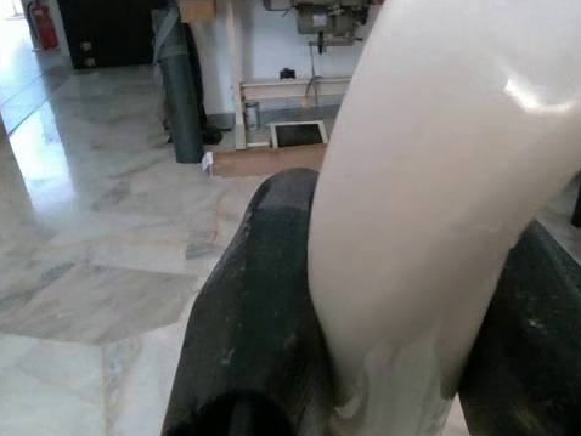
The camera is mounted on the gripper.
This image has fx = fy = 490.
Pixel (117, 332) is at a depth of 1261mm.
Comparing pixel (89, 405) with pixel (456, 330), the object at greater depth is pixel (89, 405).
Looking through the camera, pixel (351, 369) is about 66mm away.
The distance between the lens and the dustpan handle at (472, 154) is 60mm.
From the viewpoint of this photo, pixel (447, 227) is 66mm away.
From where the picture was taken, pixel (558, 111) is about 53mm away.
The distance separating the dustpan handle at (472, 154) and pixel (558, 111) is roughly 11mm.
